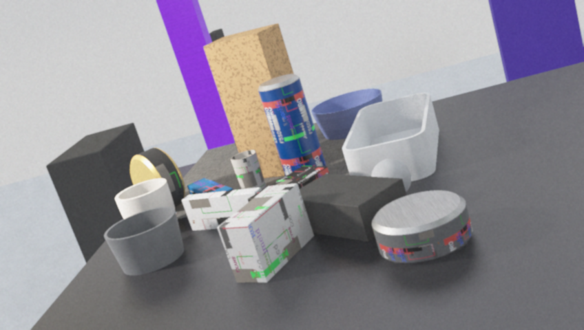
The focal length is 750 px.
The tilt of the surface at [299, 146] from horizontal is 90 degrees.
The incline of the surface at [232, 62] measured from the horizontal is 90 degrees.
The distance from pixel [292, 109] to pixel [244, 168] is 4 inches.
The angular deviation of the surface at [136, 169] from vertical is 0 degrees.
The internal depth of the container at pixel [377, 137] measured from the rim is 2 inches.
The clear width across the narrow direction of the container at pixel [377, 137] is 3 inches.
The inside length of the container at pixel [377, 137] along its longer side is 7 inches.
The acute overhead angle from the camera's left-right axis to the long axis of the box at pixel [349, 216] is 49 degrees.
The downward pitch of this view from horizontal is 16 degrees.
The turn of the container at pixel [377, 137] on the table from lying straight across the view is 78 degrees.
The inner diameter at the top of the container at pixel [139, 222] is 3 inches.
